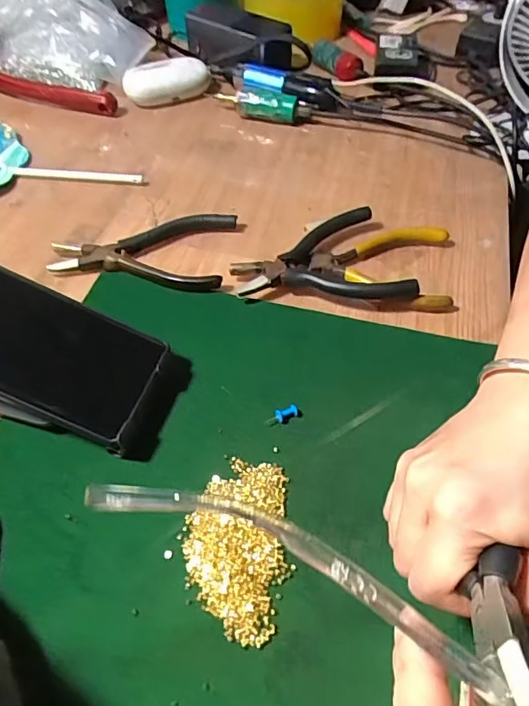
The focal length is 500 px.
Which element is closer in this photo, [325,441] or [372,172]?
[325,441]

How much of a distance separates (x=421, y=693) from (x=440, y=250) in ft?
1.099

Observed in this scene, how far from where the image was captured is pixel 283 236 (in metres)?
0.416

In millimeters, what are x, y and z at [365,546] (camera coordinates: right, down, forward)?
(54, 102, 267)

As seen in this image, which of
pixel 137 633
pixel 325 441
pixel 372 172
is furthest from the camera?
pixel 372 172

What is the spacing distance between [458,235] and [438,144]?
0.128 m

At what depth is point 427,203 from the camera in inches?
17.10

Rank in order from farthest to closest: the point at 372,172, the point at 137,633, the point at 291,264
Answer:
the point at 372,172 > the point at 291,264 > the point at 137,633

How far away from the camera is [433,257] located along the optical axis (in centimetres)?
39.6

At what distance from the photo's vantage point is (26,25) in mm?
583

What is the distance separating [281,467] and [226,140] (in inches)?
14.01

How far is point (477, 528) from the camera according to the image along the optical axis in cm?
18.9

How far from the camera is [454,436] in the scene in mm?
223

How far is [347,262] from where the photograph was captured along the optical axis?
0.389 meters

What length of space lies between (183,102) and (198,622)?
507 mm

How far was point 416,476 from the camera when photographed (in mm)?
213

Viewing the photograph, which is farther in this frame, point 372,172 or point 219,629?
point 372,172

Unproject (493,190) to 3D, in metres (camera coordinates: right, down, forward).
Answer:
(0.200, -0.142, 0.442)

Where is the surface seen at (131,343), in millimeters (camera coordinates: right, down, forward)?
(-84, -6, 318)

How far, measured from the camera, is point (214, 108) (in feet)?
1.745

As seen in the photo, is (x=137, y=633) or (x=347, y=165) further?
(x=347, y=165)

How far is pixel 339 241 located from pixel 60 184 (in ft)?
0.867

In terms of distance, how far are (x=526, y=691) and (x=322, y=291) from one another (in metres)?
0.266
